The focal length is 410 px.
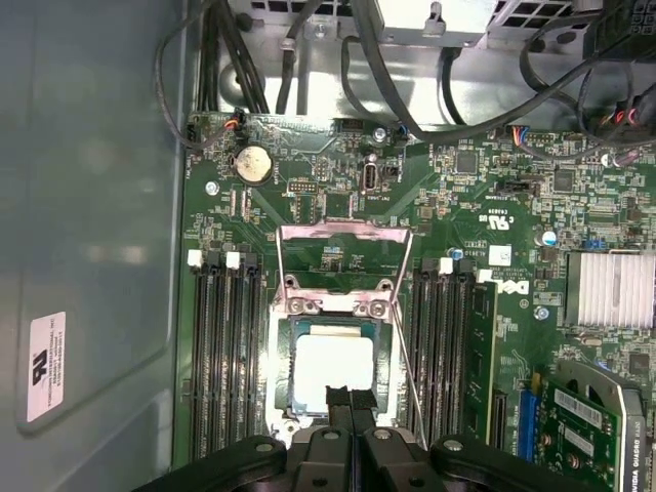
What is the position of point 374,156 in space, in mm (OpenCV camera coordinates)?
(26, -53, 225)

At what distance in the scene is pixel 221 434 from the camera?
23.4cm

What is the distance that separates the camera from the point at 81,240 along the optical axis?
141 millimetres

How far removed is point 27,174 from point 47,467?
93mm

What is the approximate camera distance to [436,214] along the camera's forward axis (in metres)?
0.238

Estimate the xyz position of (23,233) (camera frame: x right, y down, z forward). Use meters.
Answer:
(-0.086, -0.005, 0.113)

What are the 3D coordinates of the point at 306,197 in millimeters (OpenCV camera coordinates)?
(-12, -31, 236)

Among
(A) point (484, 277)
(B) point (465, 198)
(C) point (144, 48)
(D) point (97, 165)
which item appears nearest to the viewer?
(D) point (97, 165)

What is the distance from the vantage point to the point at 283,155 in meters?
0.236

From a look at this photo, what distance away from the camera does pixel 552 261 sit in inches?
9.40

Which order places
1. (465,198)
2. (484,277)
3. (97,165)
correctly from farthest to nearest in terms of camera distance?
(465,198)
(484,277)
(97,165)

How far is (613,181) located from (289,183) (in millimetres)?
193

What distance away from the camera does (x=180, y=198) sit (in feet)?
0.766

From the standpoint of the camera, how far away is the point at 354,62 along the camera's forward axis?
0.818 ft

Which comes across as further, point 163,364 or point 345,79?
point 345,79

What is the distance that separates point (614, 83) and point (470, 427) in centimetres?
22.8

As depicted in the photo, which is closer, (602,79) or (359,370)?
(359,370)

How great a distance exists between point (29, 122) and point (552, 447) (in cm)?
26.5

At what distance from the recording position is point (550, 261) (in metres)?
0.239

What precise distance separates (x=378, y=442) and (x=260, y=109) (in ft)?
0.658

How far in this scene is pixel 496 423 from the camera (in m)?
0.231

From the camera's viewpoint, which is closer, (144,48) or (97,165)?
(97,165)

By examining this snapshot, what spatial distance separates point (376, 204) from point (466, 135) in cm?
6.4
